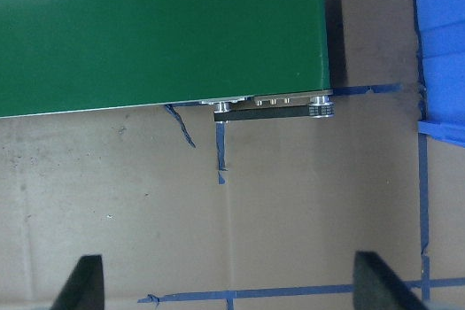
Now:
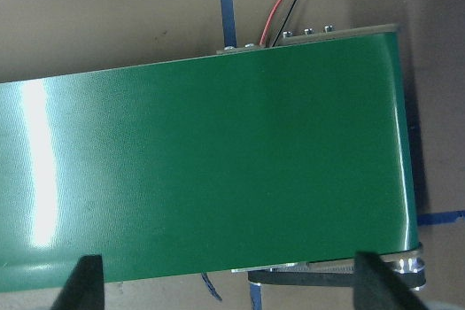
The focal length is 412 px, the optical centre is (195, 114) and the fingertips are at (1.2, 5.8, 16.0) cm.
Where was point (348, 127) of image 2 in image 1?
[284, 3]
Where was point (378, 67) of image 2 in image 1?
out of view
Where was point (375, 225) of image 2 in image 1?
[299, 72]
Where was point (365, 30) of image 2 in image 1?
out of view
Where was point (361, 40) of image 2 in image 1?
out of view
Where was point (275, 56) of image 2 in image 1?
out of view
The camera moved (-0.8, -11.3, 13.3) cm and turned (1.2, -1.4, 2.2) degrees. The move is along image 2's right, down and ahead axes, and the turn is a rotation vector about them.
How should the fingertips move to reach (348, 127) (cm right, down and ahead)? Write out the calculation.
In image 1: (284, 3)
Lens distortion: small
Without the rotation = (284, 3) rotated by (-1.2, 1.4, -2.2) degrees = (290, 8)
Disparity in y = 8 - 127 = -119 px
Pixels from centre = 8 - 114 = -106 px
Depth = (focal length * move down - pixels from centre * move ahead) / disparity = (412 * (-11.3) - (-106) * 13.3) / (-119) = (-4655.6 - (-1409.8)) / (-119) = -3245.8 / (-119) = 27.3 cm
Right of the camera = (x - centre x) * depth / focal length = (348 - 195) * 27.3 / 412 = 10.1 cm
Down from the camera = (y - centre y) * depth / focal length = (127 - 114) * 27.3 / 412 = 0.9 cm
Offset = (right, down, depth) - fingertips = (10.1, 0.9, 27.3) - (1.2, 5.8, 16.0) = (8.9, -4.9, 11.3) cm
Between the fingers? no
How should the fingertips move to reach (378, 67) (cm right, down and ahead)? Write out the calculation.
In image 1: out of view, so can't triangulate
Depth ~ 27.4 cm
Right of the camera = (x - centre x) * depth / focal length = (378 - 195) * 27.4 / 412 = 12.2 cm
Down from the camera = (y - centre y) * depth / focal length = (67 - 114) * 27.4 / 412 = -3.1 cm
Offset = (right, down, depth) - fingertips = (12.2, -3.1, 27.4) - (1.2, 5.8, 16.0) = (11.0, -8.9, 11.4) cm
Between the fingers? no
